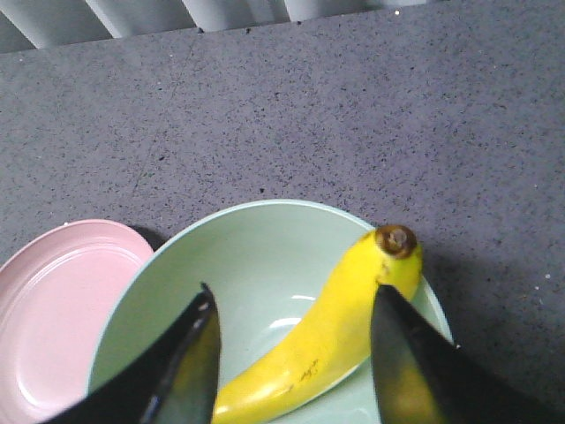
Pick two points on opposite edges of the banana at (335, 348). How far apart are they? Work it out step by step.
Actual span ≈ 4.0 cm
Endpoints: (302, 319), (356, 367)
Apparent span = sqrt((356 - 302)^2 + (367 - 319)^2) = 72 px
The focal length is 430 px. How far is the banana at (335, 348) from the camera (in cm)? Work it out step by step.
Distance = focal length * actual span / apparent span = 430 * 4.0 / 72 = 23.9 cm
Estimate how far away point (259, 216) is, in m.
0.274
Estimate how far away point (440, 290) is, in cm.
30.9
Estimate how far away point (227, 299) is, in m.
0.304
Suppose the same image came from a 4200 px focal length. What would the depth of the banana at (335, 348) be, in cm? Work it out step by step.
Distance = focal length * actual span / apparent span = 4200 * 4.0 / 72 = 233.3 cm
